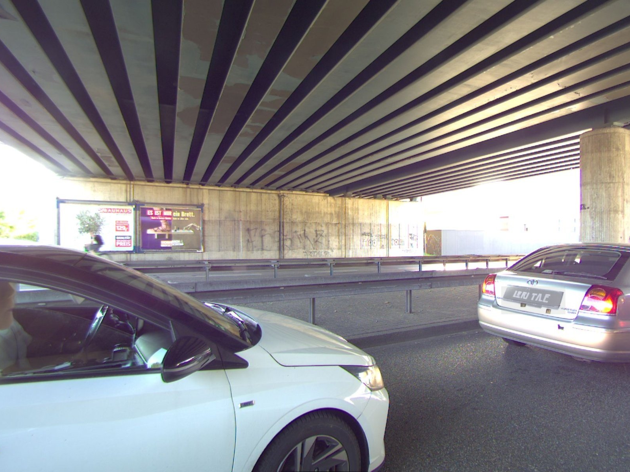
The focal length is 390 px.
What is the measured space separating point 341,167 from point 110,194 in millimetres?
13336

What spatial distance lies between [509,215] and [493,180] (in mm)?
47180

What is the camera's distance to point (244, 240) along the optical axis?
26.4m

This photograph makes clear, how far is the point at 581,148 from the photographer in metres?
12.4

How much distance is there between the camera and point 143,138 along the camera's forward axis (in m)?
15.0

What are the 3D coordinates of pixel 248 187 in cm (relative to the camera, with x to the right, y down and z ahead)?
(-459, -322, 2683)

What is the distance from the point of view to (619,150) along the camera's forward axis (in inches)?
470

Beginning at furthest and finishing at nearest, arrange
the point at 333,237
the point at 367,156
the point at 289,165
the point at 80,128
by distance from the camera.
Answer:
1. the point at 333,237
2. the point at 289,165
3. the point at 367,156
4. the point at 80,128

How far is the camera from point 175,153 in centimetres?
1768

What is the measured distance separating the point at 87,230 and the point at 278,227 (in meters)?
11.6

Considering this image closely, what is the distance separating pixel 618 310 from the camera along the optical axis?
12.6 ft

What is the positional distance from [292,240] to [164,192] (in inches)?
359

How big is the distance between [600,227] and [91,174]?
24513 millimetres

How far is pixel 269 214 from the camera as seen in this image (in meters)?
27.3

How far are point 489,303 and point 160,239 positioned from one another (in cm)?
2231

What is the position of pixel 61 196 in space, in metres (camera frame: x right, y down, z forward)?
(-13.43, -2.01, 20.94)

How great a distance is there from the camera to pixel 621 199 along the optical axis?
473 inches

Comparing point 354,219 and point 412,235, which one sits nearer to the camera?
point 354,219

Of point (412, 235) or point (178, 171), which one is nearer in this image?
point (178, 171)

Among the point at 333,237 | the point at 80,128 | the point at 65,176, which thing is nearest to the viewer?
the point at 80,128

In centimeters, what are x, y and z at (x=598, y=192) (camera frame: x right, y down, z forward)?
(891, -133, 1195)

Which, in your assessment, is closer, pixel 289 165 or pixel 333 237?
pixel 289 165

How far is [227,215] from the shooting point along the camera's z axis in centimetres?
2587
